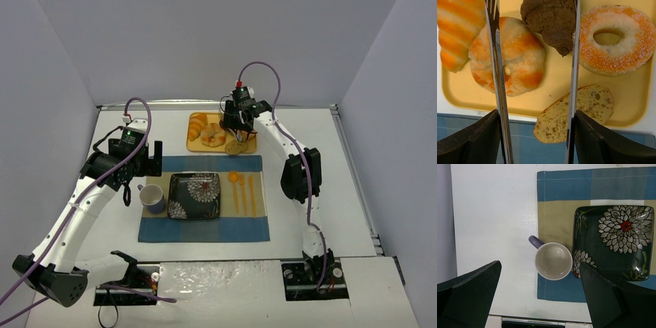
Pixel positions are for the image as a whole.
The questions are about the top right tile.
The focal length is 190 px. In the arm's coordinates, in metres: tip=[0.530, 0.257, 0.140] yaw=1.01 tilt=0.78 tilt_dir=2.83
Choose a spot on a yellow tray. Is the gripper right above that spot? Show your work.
Yellow tray: at (639, 96)
Where the gripper would land: (559, 90)
Error right in the picture ≈ 0.104 m
Error up in the picture ≈ -0.004 m
Picture right, in the arm's axes = (cos(yaw), sin(yaw)) = (cos(1.01), sin(1.01)) = (0.532, 0.847)
Picture up, in the arm's axes = (-sin(yaw), cos(yaw)) = (-0.847, 0.532)
Move = error right × picture right + error up × picture up = 0.104 × (0.532, 0.847) + (-0.004) × (-0.847, 0.532) = (0.059, 0.086) m
Goal = tip + move = (0.530, 0.257) + (0.059, 0.086) = (0.589, 0.343) m
Length of the move = √(0.059² + 0.086²) = 0.104 m
Lined up (within 0.02 m)? 0.104 ≥ 0.02, so no
